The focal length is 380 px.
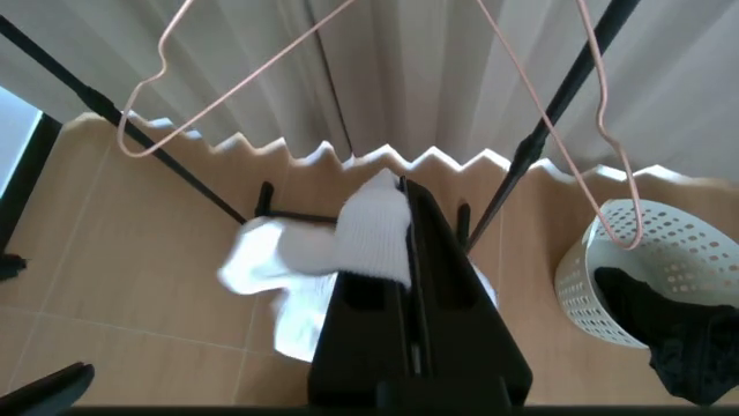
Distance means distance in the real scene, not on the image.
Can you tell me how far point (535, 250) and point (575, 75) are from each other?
3.384 feet

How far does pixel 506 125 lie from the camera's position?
1.23 m

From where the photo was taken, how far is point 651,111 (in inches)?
39.07

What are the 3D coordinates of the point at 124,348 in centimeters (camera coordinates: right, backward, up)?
(-87.7, -133.7, -50.1)

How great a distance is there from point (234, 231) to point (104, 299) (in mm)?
549

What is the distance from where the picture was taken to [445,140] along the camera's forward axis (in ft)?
4.40

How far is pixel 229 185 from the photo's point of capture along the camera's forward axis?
1512 millimetres

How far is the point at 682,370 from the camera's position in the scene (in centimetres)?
84.9

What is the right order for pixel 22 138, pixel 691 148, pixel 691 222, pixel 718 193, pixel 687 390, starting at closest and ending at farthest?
pixel 687 390
pixel 691 222
pixel 691 148
pixel 718 193
pixel 22 138

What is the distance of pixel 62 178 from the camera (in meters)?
1.60

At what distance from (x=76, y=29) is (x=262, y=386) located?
1.21 m

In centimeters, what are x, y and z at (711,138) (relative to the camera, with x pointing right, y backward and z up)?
(99.9, -107.5, 20.7)

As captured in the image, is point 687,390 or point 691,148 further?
point 691,148

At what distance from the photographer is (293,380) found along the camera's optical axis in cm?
124.9

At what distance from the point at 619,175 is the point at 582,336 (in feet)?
1.97

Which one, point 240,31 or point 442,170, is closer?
point 240,31

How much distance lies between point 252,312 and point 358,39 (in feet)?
3.19

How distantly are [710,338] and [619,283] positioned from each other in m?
0.31

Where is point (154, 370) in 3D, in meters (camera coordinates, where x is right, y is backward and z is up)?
(-0.748, -1.302, -0.564)

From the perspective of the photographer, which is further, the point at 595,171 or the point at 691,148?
the point at 595,171

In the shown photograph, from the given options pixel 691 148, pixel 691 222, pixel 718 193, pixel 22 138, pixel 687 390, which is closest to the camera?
pixel 687 390

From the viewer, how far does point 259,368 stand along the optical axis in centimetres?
127.3

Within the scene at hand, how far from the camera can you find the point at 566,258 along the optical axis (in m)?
1.17
